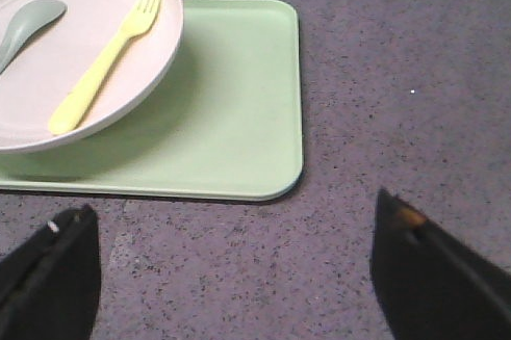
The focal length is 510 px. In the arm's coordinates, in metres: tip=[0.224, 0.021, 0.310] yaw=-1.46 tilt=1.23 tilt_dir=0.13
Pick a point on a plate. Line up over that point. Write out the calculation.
Plate: at (49, 46)
Spot straight below the gripper: below the image
Gap right in the image ≈ -0.177 m
Gap up in the image ≈ 0.334 m
Image right, in the arm's axes = (cos(yaw), sin(yaw)) = (cos(-1.46), sin(-1.46)) = (0.111, -0.994)
Image up, in the arm's axes = (-sin(yaw), cos(yaw)) = (0.994, 0.111)
Move = gap right × image right + gap up × image up = -0.177 × (0.111, -0.994) + 0.334 × (0.994, 0.111) = (0.312, 0.213) m
Goal = tip + move = (0.224, 0.021) + (0.312, 0.213) = (0.536, 0.234) m
Length of the move = √(0.312² + 0.213²) = 0.378 m
Lined up before the move (within 0.02 m)? 0.378 ≥ 0.02, so no
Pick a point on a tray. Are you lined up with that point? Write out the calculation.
Tray: at (227, 124)
Spot straight below the gripper: below the image
Gap right in the image ≈ -0.014 m
Gap up in the image ≈ 0.245 m
Image right, in the arm's axes = (cos(yaw), sin(yaw)) = (cos(-1.46), sin(-1.46)) = (0.111, -0.994)
Image up, in the arm's axes = (-sin(yaw), cos(yaw)) = (0.994, 0.111)
Move = gap right × image right + gap up × image up = -0.014 × (0.111, -0.994) + 0.245 × (0.994, 0.111) = (0.242, 0.041) m
Goal = tip + move = (0.224, 0.021) + (0.242, 0.041) = (0.466, 0.062) m
Length of the move = √(0.242² + 0.041²) = 0.245 m
Lined up (within 0.02 m)? 0.245 ≥ 0.02, so no
